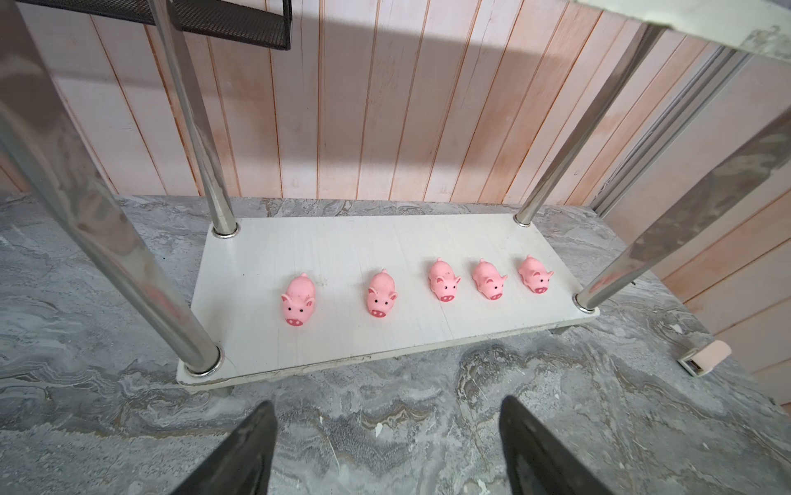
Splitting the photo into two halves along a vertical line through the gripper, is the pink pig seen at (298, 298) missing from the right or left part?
Right.
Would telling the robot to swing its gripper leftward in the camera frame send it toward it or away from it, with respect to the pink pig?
Toward it.
